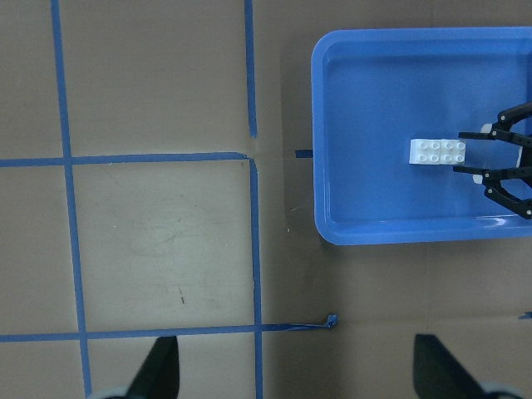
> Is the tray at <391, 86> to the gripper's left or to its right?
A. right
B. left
A. right
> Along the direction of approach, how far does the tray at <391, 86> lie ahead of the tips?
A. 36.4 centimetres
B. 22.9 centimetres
A. 36.4 centimetres
